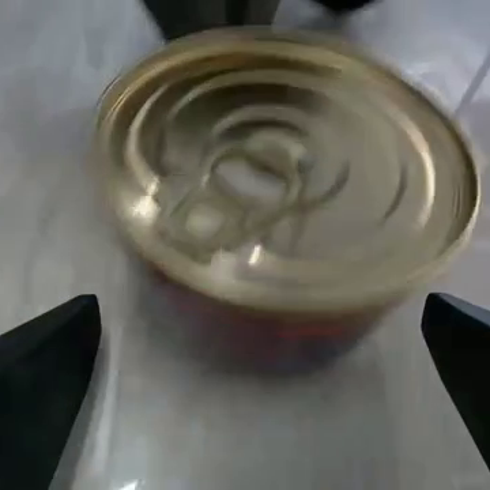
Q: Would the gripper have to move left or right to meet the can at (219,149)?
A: left
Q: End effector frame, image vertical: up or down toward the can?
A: up
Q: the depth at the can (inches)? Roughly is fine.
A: 4
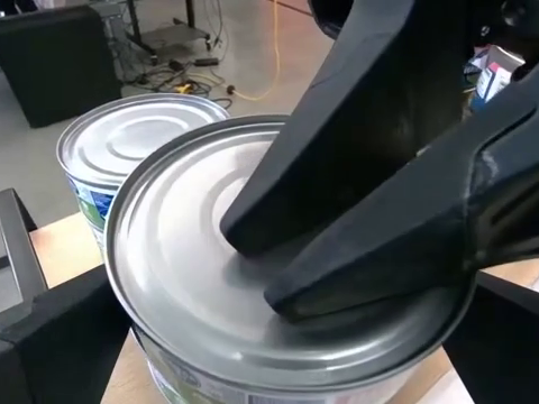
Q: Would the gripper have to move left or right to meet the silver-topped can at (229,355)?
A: left
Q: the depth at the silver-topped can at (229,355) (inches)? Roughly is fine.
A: 3
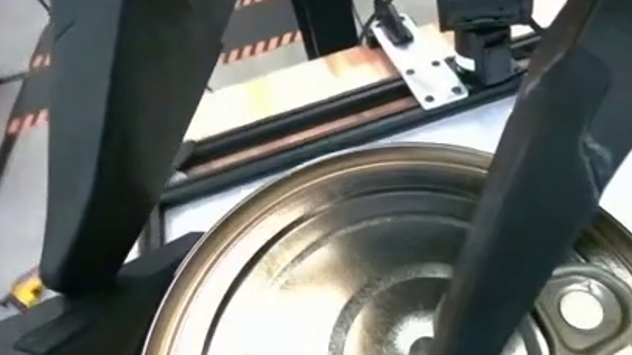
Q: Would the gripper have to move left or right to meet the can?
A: left
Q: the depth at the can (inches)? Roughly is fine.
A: 3
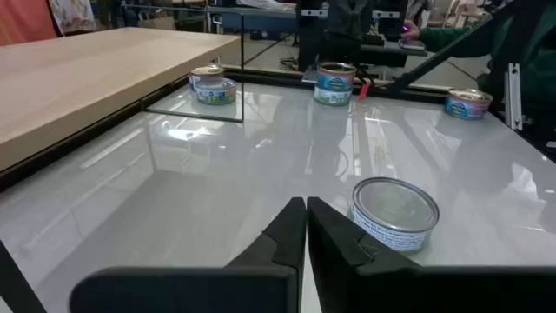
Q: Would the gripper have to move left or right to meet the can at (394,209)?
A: right
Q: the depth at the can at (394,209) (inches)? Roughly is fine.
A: 11
